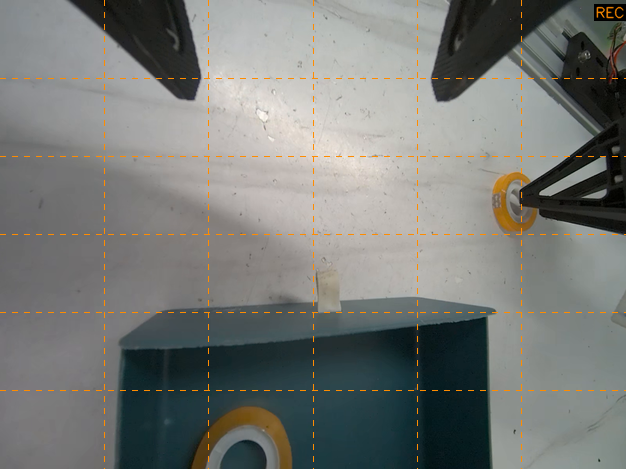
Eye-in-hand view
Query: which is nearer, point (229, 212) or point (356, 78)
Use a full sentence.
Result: Of point (229, 212) and point (356, 78), nearest the camera position is point (229, 212).
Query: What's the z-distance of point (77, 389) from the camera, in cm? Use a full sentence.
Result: In camera coordinates, point (77, 389) has a depth of 13.8 cm.
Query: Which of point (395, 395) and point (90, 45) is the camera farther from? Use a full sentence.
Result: Of the two, point (395, 395) and point (90, 45), the farther is point (395, 395).
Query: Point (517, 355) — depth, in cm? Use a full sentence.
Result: Point (517, 355) is at a depth of 25.1 cm.
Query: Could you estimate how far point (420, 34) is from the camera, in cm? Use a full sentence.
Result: The z-distance from the camera to point (420, 34) is 22.9 cm.
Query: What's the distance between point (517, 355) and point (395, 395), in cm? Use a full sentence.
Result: The real-world distance between point (517, 355) and point (395, 395) is approximately 14.3 cm.
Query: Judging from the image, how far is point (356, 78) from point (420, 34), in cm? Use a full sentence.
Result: The estimated distance from point (420, 34) to point (356, 78) is 8.2 cm.
